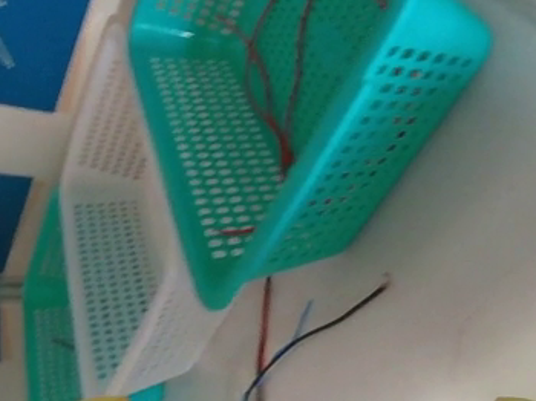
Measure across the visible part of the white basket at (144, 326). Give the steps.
Real size: about 37.3 cm
Edges: (114, 24), (157, 383)
Size in the image = sqrt((157 - 114)^2 + (383 - 24)^2) = 362 px
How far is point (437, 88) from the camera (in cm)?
33.4
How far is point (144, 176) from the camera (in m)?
0.79
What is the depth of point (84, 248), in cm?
71.8
